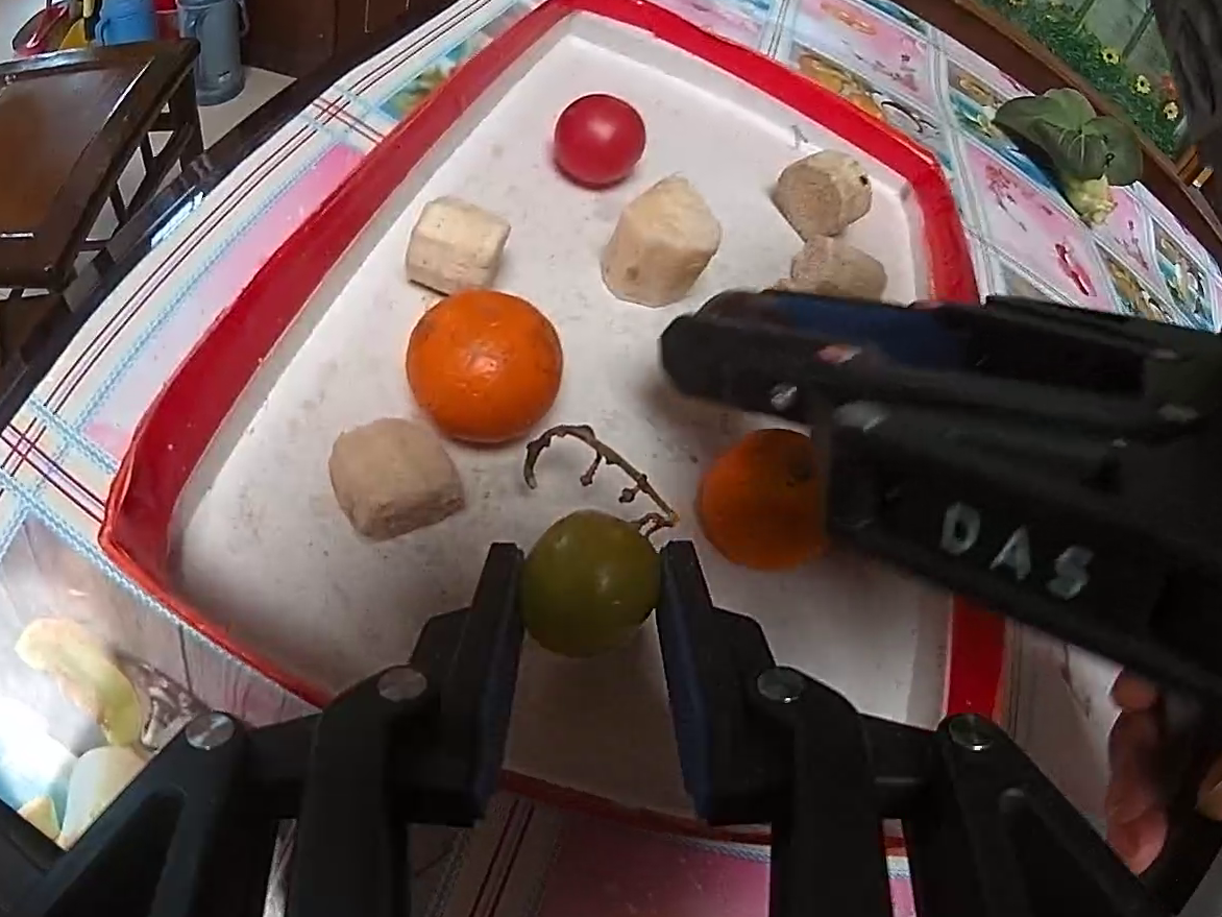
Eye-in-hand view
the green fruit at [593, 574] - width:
2.7cm
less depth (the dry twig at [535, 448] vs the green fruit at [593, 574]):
The green fruit
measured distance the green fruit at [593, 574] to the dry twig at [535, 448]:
4.5cm
